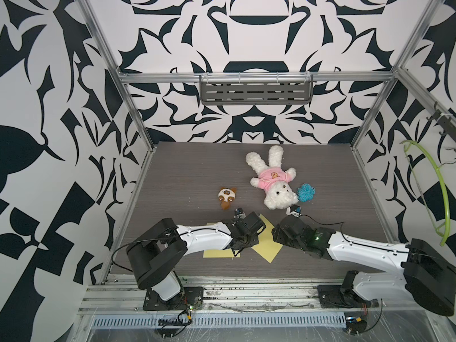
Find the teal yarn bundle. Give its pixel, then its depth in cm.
(305, 193), 99.8 cm
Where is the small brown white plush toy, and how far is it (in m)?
(226, 195), 0.983 m
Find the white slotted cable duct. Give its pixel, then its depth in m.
(331, 318), 0.721 m
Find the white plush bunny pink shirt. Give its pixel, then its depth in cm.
(276, 182), 95.2 cm
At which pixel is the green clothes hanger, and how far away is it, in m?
(406, 155), 0.867 m
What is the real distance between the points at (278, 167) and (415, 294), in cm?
67.6
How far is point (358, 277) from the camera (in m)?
0.661
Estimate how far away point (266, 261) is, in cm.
83.8
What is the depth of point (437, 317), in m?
0.721
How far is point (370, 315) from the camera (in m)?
0.723
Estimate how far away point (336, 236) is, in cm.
58.9
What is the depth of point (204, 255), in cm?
85.0
